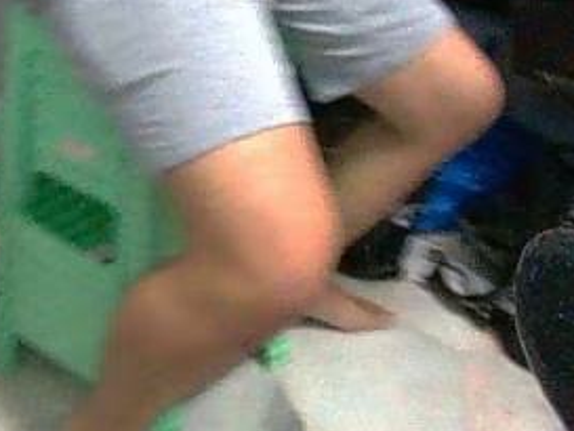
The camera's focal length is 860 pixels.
the spot at pixel (22, 120) camera range:
98cm
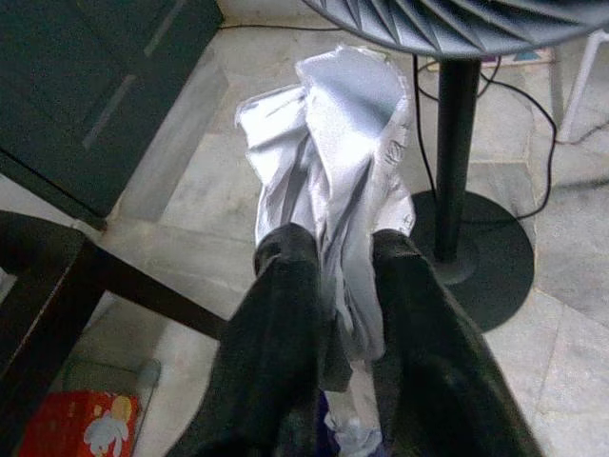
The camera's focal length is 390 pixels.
the spot at pixel (201, 110) camera range:
105cm
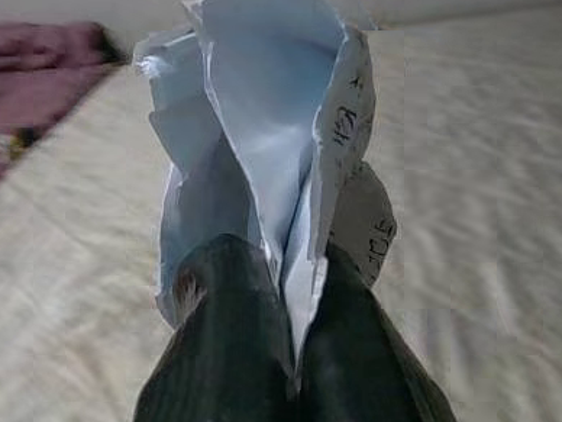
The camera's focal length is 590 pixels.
the spot at pixel (77, 308) camera range:
60cm
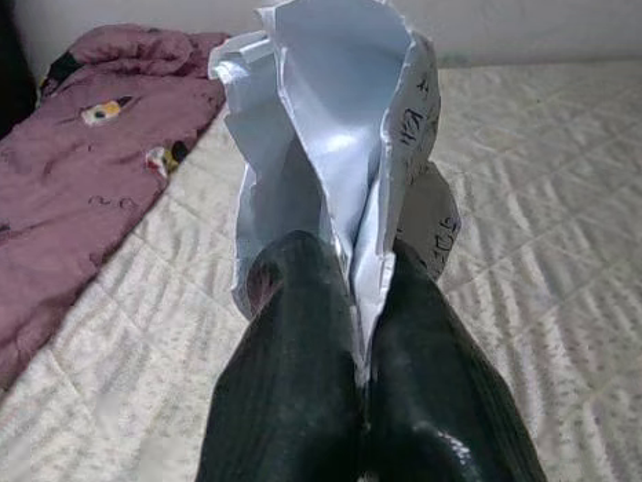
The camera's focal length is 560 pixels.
the spot at pixel (485, 124) camera range:
104cm
